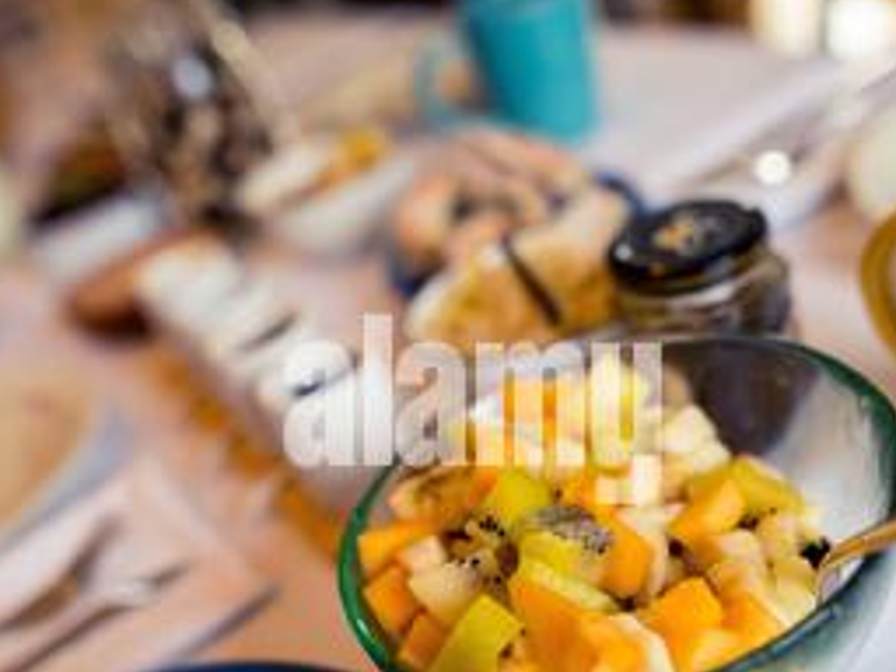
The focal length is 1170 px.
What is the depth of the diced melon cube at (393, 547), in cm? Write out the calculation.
Edge pixels: (363, 571), (427, 527)
True size ≈ 3.3 cm
Size in the image = √((427 - 363)² + (571 - 527)²) = 78 px
Depth = focal length × true size / size in the image = 1170 × 3.3 / 78 = 49.5 cm
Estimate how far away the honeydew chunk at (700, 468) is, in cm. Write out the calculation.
Edge pixels: (663, 484), (729, 451)
True size ≈ 3.2 cm
Size in the image = √((729 - 663)² + (484 - 451)²) = 74 px
Depth = focal length × true size / size in the image = 1170 × 3.2 / 74 = 50.6 cm
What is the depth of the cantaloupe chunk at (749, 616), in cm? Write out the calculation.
Edge pixels: (724, 592), (771, 641)
True size ≈ 2.4 cm
Size in the image = √((771 - 724)² + (641 - 592)²) = 68 px
Depth = focal length × true size / size in the image = 1170 × 2.4 / 68 = 41.3 cm
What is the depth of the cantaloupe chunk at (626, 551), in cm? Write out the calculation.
Edge pixels: (624, 517), (622, 598)
True size ≈ 3.1 cm
Size in the image = √((624 - 622)² + (598 - 517)²) = 81 px
Depth = focal length × true size / size in the image = 1170 × 3.1 / 81 = 44.8 cm
